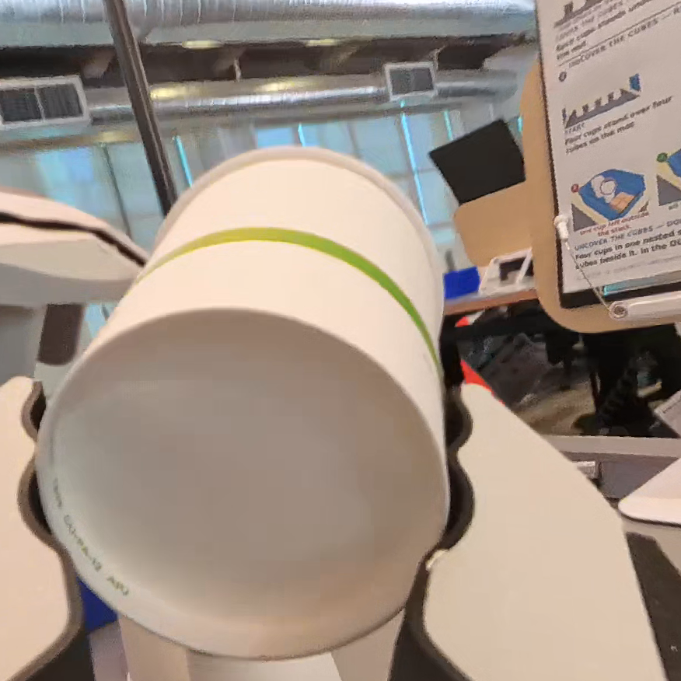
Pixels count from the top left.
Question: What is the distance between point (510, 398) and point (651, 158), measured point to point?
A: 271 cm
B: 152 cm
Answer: A

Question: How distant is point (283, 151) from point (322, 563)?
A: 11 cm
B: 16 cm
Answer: A

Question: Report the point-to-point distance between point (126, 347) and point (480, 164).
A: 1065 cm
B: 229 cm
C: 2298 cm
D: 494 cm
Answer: B

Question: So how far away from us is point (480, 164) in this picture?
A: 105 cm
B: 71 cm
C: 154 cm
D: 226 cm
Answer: D

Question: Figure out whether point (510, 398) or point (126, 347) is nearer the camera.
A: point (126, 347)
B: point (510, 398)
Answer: A

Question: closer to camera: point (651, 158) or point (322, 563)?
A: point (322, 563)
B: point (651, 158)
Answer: A

